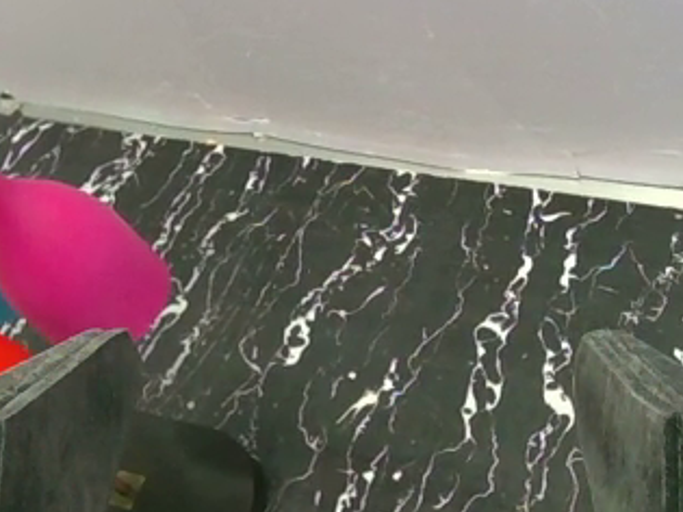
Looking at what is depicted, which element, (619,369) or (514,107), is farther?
(514,107)

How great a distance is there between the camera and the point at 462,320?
64.1 cm

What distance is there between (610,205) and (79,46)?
0.566 m

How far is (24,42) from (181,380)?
45.7 centimetres

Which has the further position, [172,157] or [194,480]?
[172,157]

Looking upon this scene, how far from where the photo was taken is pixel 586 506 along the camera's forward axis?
0.531 meters

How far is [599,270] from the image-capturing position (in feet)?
2.045

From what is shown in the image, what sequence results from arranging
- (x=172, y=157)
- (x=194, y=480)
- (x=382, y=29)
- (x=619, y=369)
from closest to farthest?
(x=619, y=369) < (x=194, y=480) < (x=382, y=29) < (x=172, y=157)

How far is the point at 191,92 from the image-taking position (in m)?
0.866

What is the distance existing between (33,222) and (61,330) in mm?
70

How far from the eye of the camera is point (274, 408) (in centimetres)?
65.8

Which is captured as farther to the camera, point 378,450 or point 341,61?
point 341,61

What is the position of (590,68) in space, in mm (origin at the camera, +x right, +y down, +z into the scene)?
(181, -136, 606)

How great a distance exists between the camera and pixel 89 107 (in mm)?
978

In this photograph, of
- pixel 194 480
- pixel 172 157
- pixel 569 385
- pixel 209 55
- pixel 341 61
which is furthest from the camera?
pixel 172 157

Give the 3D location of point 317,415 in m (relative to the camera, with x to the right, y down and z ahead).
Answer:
(-0.017, 0.119, 0.640)

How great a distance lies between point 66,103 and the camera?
1.000 meters

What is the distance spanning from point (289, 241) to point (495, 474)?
285 millimetres

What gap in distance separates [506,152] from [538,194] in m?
0.049

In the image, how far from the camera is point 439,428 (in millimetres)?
599

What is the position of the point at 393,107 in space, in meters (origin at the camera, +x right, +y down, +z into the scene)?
(0.046, -0.129, 0.738)

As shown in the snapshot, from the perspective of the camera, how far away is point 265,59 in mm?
767
